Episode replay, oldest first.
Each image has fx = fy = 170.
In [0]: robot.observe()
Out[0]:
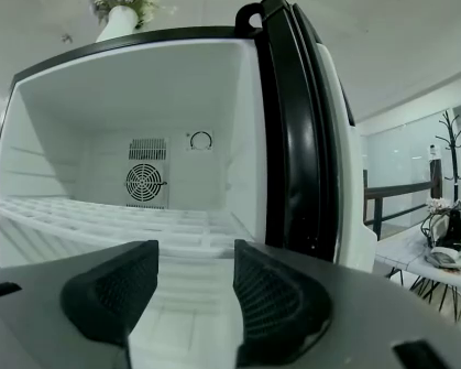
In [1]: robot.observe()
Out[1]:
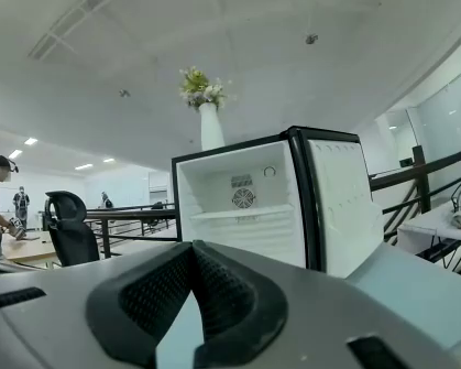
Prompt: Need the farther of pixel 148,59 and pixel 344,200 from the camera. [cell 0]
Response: I think pixel 148,59.

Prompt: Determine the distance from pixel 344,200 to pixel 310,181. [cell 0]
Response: 3.5 cm or so.

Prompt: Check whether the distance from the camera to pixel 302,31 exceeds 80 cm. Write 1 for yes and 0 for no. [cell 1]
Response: 1

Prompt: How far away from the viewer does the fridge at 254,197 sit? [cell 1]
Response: 68.6 cm, roughly.

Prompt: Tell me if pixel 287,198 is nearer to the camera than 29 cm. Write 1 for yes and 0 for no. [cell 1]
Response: 0

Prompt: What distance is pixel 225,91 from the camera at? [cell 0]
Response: 20.9 cm from the camera.

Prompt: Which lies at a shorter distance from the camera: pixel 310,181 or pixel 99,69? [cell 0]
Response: Pixel 310,181 sits closer.

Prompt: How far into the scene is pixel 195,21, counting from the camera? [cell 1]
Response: 170.4 cm, roughly.

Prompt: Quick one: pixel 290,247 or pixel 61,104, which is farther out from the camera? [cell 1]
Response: I think pixel 61,104.

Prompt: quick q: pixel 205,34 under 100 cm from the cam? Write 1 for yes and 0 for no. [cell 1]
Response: 0

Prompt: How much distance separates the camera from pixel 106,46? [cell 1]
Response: Pixel 106,46 sits about 155.3 cm away.

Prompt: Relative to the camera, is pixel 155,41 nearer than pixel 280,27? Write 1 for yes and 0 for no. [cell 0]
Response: 0

